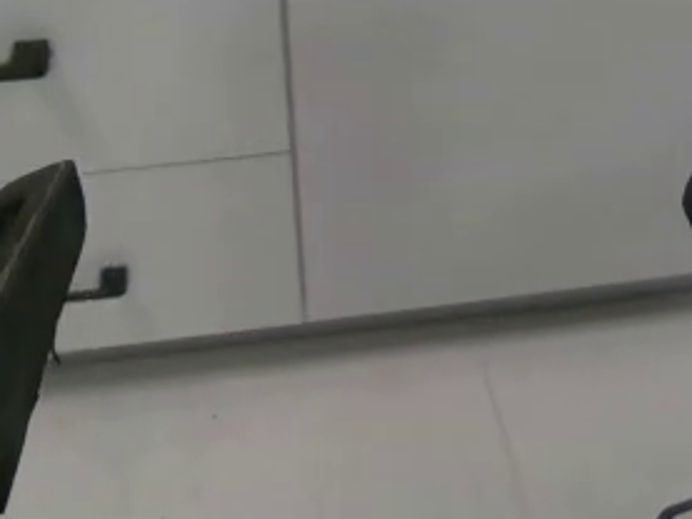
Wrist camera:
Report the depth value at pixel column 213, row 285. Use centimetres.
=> Roughly 67.1 cm
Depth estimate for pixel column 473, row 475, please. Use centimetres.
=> Roughly 76.8 cm
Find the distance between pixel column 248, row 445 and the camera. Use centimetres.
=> Roughly 77.8 cm
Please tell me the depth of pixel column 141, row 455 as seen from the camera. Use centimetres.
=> Roughly 77.1 cm
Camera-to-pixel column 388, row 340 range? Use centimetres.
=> Roughly 85.1 cm
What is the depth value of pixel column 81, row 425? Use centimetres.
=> Roughly 78.7 cm
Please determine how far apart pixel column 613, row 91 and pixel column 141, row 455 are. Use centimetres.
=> Roughly 52.3 cm
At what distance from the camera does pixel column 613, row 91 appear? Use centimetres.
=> Roughly 56.6 cm
